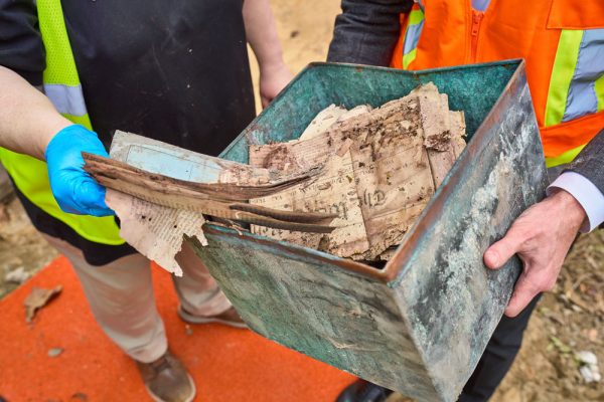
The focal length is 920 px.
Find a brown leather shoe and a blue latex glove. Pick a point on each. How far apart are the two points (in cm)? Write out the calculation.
Brown leather shoe: at (218, 319), depth ≈ 185.8 cm
Blue latex glove: at (73, 173), depth ≈ 109.7 cm
Gap in the image plane ≈ 29.1 cm
Depth gap = 185.8 - 109.7 = 76.1 cm
Distance = sqrt(gap in the image plane^2 + depth gap^2) = sqrt(29.1^2 + 76.1^2) = 81.5 cm
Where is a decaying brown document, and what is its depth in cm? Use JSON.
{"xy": [366, 172], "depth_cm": 117.2}
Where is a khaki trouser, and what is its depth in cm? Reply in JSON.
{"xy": [137, 297], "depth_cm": 159.7}
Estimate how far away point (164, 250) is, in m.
1.055
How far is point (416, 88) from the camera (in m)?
1.176
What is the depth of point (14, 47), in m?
1.196
